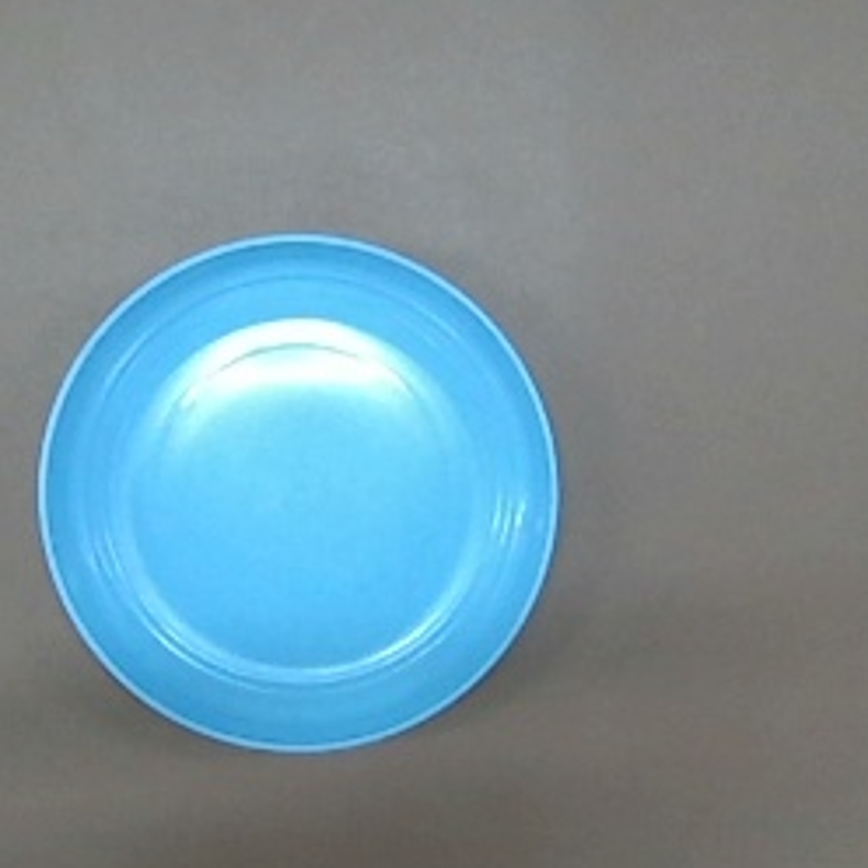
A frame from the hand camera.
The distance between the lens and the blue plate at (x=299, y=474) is 533mm.
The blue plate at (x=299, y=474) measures 196mm across.
